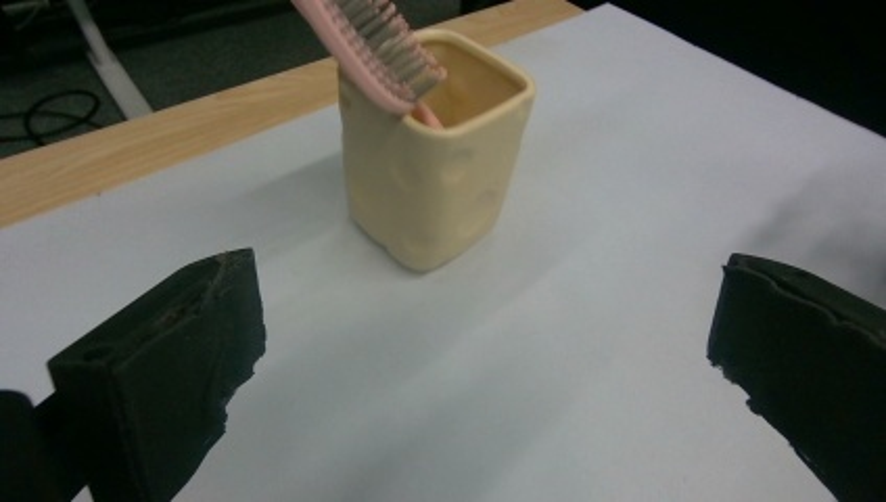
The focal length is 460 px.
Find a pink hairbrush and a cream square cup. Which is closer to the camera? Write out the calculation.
Pink hairbrush: pixel (360, 28), depth ~ 17.7 cm
Cream square cup: pixel (425, 174), depth ~ 21.7 cm
Depths: 17.7 < 21.7
Closer: pink hairbrush
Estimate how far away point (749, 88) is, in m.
0.485
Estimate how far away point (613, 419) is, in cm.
24.2
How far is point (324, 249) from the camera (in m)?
0.290
